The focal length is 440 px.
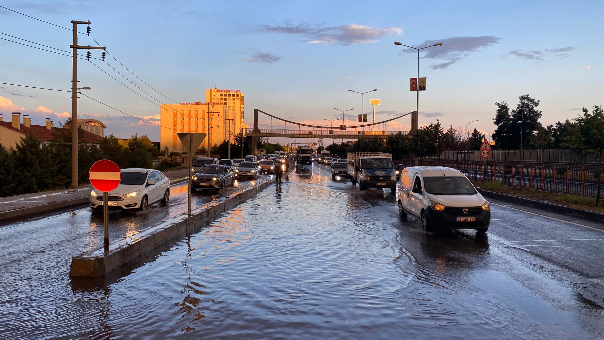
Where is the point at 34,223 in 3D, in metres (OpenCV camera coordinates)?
(-7.61, 1.52, 12.50)

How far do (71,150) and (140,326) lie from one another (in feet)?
90.9

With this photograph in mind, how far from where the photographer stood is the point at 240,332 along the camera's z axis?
15.3 feet

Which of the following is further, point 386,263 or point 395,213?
point 395,213

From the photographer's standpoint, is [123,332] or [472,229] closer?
[123,332]

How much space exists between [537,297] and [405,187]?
7968mm

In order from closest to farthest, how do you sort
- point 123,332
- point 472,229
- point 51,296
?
1. point 123,332
2. point 51,296
3. point 472,229

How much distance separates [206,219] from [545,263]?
29.7 ft

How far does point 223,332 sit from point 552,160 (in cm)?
5307

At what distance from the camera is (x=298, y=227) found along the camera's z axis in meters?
11.6

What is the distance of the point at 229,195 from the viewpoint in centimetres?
1873

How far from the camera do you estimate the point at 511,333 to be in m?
4.63

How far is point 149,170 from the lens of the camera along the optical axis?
1692 centimetres

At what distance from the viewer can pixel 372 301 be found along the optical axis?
567 centimetres

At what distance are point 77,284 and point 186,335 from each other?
274cm

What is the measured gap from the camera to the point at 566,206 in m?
16.9

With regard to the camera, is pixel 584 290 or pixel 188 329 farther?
pixel 584 290

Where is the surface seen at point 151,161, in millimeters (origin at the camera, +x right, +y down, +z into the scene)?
(-15104, -890, 44250)

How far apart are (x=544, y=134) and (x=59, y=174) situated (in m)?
72.0

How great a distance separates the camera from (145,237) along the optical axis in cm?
877

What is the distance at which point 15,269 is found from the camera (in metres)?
7.28

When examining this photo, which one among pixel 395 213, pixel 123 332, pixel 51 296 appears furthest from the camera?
pixel 395 213

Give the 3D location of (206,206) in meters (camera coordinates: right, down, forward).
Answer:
(-3.20, 1.22, 14.70)
